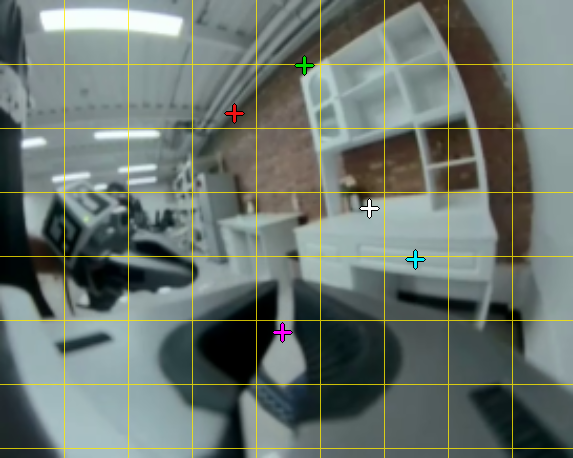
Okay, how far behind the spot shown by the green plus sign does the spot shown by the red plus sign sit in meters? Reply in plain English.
1.3 meters behind.

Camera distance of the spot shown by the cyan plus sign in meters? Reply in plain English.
I'd estimate 0.7 meters.

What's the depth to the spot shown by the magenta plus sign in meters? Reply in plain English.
The depth is 1.4 meters.

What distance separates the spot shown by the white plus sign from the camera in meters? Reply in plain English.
Approximately 1.4 meters.

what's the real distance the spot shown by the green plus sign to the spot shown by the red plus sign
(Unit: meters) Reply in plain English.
Looks like 1.7 meters.

